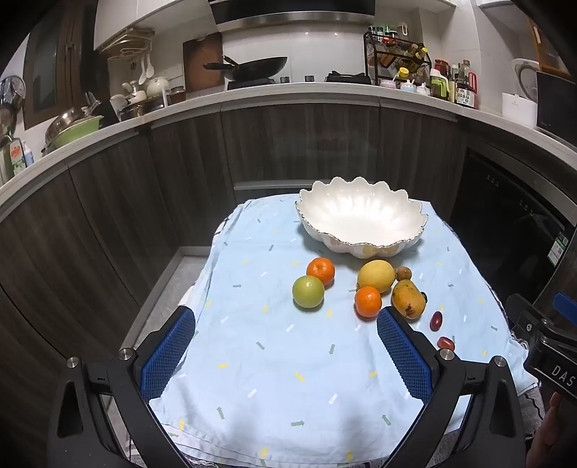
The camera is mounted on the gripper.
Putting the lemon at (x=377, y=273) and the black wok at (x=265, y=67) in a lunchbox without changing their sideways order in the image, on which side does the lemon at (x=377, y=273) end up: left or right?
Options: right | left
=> right
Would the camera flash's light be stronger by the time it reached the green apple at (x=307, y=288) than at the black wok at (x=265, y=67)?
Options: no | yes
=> yes
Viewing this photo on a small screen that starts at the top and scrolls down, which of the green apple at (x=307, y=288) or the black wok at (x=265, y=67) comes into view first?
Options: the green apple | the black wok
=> the black wok
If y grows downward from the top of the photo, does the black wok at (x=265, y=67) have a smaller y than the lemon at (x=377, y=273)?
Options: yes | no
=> yes
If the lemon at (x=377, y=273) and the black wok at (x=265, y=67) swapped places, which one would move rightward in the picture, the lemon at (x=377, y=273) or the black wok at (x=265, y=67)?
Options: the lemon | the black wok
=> the black wok
